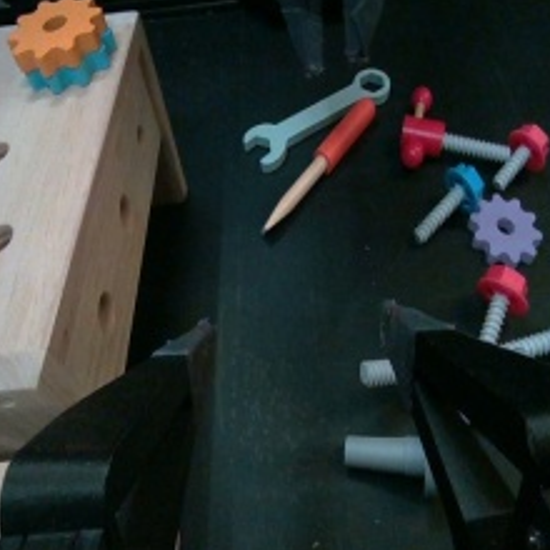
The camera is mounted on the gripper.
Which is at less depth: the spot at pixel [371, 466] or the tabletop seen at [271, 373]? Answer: the spot at pixel [371, 466]
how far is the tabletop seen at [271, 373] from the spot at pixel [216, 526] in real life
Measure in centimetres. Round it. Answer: 7 cm
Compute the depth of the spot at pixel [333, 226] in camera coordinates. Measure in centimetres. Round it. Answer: 29 cm
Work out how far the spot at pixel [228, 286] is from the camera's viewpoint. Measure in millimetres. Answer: 277 mm
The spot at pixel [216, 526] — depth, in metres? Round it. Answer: 0.21 m
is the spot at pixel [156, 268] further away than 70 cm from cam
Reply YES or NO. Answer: NO
